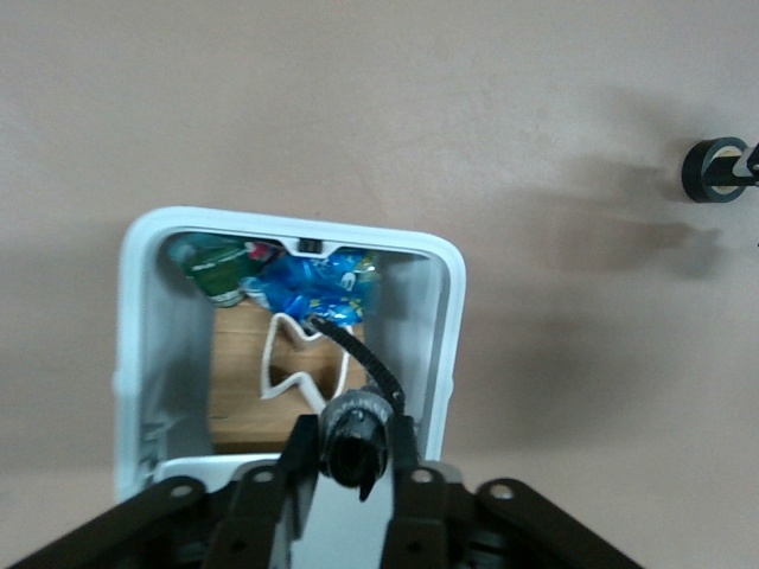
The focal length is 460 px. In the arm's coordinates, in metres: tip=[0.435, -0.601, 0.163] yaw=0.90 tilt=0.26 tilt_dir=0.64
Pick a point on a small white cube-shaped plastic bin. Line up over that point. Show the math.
Small white cube-shaped plastic bin: pixel (164, 313)
Where the gripper would land: (329, 397)
Error right in the picture ≈ -0.072 m
Error up in the picture ≈ 0.046 m
Picture right, in the arm's axes = (cos(yaw), sin(yaw)) = (cos(0.90), sin(0.90)) = (0.622, 0.783)
Picture up, in the arm's axes = (-sin(yaw), cos(yaw)) = (-0.783, 0.622)
Move = error right × picture right + error up × picture up = -0.072 × (0.622, 0.783) + 0.046 × (-0.783, 0.622) = (-0.081, -0.028) m
New position = tip + move = (0.435, -0.601) + (-0.081, -0.028) = (0.354, -0.629) m
Length of the move = √((-0.081)² + (-0.028)²) = 0.086 m
Lined up to begin with (within 0.02 m)? 0.086 ≥ 0.02, so no
